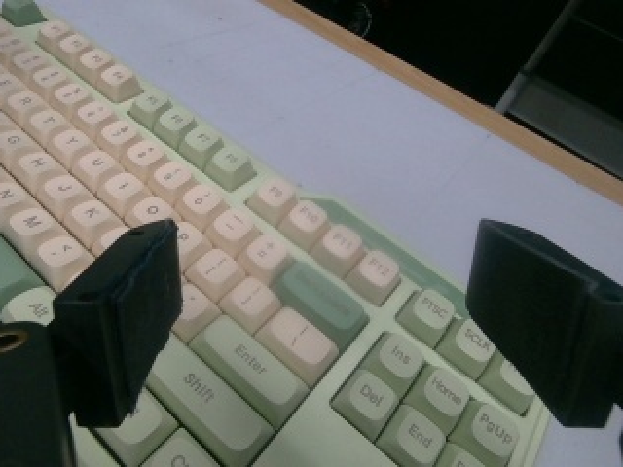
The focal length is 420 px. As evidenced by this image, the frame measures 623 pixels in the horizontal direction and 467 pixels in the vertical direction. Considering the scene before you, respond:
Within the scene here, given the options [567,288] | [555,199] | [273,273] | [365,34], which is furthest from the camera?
[365,34]

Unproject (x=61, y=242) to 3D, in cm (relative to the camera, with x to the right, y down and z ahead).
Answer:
(-9.4, 0.3, 15.3)

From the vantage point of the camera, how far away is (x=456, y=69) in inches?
62.87

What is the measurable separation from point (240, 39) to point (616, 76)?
139.5cm

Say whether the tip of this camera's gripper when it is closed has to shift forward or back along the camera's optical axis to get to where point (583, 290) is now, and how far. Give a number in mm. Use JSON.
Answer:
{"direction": "back", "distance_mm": 40}

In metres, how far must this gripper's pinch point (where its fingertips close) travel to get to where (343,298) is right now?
0.056

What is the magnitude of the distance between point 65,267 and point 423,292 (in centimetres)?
13.5

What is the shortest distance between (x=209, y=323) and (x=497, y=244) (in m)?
0.101

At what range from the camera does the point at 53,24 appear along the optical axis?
0.238m

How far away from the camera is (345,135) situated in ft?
1.026

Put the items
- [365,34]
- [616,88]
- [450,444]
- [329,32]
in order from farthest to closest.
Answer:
[365,34] → [616,88] → [329,32] → [450,444]

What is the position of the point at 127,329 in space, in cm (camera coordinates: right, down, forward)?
(-3.0, 1.6, 6.8)

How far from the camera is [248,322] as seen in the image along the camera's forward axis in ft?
0.504

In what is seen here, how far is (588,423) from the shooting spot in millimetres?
74

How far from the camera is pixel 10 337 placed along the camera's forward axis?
62 millimetres

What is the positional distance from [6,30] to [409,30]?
169.9cm

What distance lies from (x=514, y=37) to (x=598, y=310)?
1.638 metres

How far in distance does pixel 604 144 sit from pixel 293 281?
161.1 centimetres

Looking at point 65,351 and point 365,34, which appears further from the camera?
point 365,34

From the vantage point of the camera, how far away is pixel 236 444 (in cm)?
12.4

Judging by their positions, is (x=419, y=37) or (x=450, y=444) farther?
(x=419, y=37)

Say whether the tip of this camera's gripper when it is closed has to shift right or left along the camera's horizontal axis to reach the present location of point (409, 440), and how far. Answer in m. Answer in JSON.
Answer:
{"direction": "right", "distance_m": 0.028}

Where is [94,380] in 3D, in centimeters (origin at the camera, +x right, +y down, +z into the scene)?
(-3.4, 2.3, 6.5)

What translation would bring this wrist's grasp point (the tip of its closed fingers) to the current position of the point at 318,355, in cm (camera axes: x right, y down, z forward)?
(-0.1, 3.6, 3.6)

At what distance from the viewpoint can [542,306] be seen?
8.1 centimetres

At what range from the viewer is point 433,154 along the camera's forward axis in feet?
1.071
